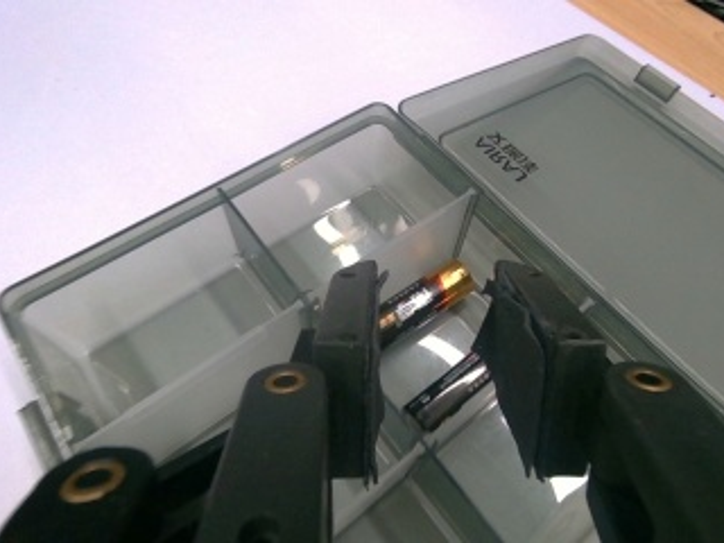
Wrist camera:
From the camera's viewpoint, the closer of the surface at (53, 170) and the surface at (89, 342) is the surface at (89, 342).
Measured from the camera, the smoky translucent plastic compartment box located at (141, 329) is 17.3 centimeters away.
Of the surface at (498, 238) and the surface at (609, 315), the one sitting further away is the surface at (498, 238).
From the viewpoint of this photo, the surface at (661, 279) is 18.2 centimeters away.
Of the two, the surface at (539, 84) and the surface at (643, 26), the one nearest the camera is the surface at (539, 84).
